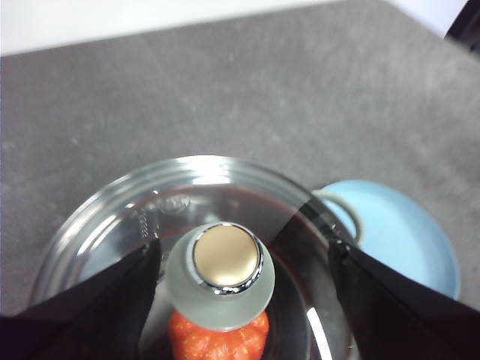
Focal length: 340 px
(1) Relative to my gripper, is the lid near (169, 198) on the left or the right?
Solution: left
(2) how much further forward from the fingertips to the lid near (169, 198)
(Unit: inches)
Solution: roughly 7.0 inches
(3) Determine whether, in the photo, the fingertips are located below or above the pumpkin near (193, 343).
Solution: above
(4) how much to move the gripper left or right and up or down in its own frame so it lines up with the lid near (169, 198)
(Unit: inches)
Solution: left: 2.8 inches, then down: 2.1 inches
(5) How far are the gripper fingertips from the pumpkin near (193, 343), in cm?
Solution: roughly 15.6 centimetres
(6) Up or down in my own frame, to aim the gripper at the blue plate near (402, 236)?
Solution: down
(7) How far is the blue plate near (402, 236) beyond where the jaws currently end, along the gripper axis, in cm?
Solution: roughly 30.1 centimetres
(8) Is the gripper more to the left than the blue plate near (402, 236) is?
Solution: yes
